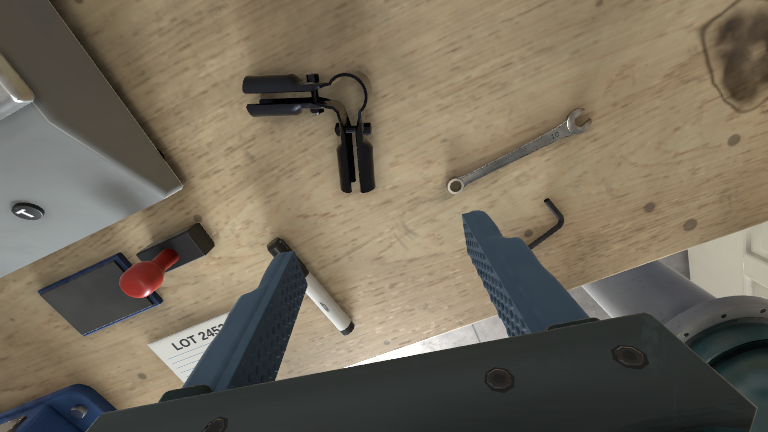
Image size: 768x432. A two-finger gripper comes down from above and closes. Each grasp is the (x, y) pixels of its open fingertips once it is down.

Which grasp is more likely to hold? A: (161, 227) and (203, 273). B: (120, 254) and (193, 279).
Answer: B

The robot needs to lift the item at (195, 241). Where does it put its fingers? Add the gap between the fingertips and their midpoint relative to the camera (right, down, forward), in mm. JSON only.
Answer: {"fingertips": [[137, 245], [173, 287]], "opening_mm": 48, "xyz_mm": [-207, 46, 297]}

